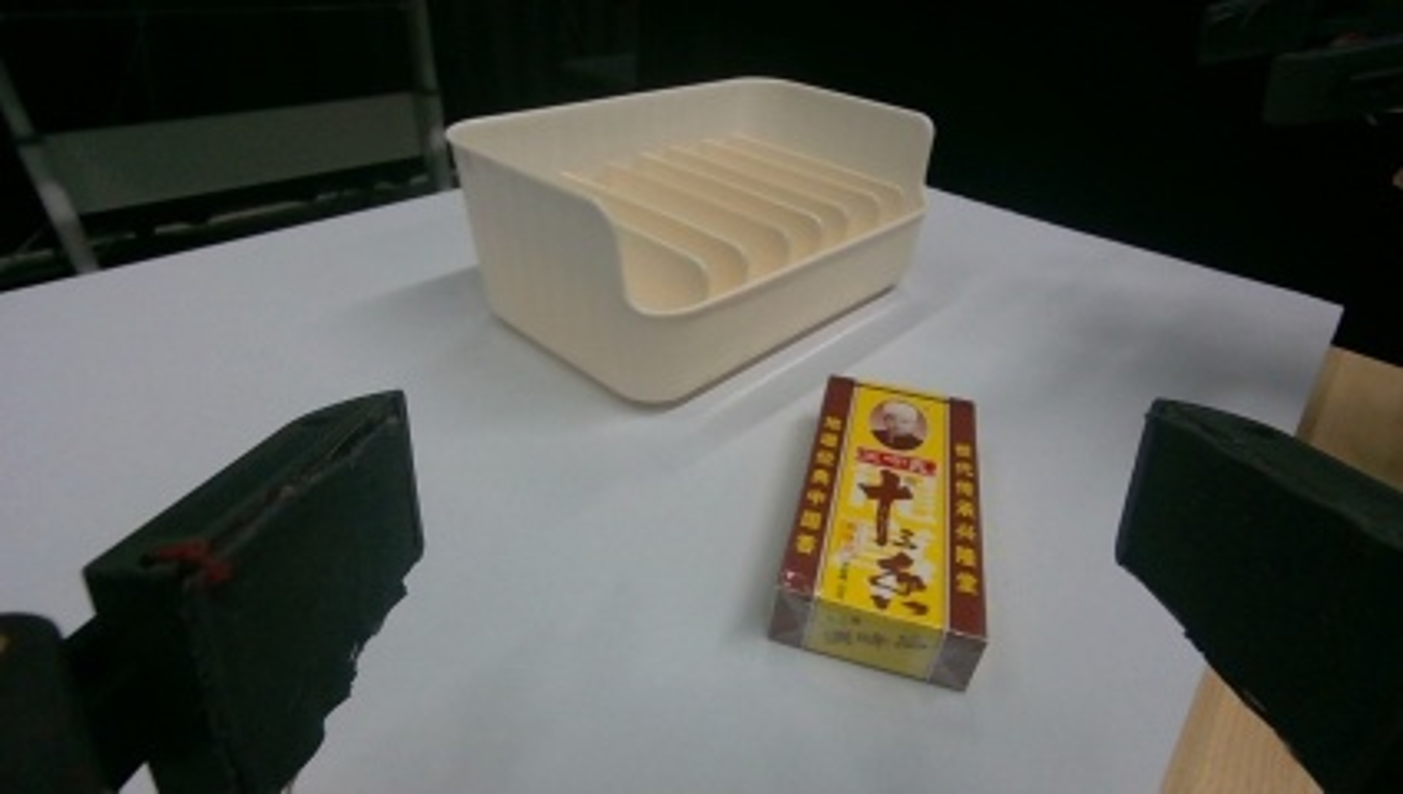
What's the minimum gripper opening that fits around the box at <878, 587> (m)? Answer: ~0.056 metres.
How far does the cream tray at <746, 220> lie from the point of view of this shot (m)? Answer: ~0.328 metres.
